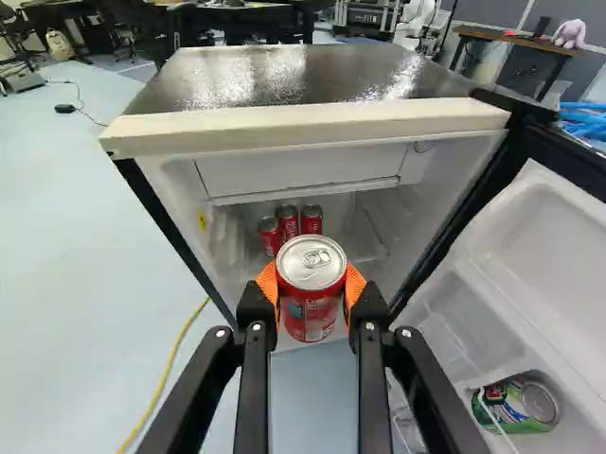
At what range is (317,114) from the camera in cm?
24.1

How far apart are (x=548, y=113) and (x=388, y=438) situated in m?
0.35

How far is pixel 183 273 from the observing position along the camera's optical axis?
1.00 meters

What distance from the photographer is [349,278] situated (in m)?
0.17

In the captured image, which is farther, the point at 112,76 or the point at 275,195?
the point at 112,76

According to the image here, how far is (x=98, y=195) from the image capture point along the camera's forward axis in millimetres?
1334

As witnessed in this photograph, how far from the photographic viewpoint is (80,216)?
121.8cm

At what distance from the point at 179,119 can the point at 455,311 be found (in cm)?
45.2

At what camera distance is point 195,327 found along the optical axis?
0.85m

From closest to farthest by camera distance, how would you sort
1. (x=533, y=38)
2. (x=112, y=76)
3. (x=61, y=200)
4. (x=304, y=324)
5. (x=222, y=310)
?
(x=304, y=324) < (x=222, y=310) < (x=61, y=200) < (x=533, y=38) < (x=112, y=76)

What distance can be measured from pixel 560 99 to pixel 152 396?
4.09m

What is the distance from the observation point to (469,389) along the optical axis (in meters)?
0.36

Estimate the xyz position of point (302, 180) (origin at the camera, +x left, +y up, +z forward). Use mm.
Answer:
(13, 76, 311)

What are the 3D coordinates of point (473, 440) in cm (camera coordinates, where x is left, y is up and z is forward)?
(-5.7, -7.2, 7.7)

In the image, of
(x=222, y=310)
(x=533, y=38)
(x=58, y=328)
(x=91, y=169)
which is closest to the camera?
(x=222, y=310)

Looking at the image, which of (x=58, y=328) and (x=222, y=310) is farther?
(x=58, y=328)

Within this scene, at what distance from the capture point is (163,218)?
0.28m

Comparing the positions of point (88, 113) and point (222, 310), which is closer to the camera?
point (222, 310)

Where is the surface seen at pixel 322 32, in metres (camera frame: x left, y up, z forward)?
(-0.235, 4.717, 5.189)

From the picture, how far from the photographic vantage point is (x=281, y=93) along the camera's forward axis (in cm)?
28.3

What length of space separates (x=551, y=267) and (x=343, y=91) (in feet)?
1.06

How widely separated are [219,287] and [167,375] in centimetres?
59.5

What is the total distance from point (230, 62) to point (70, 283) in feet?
3.90
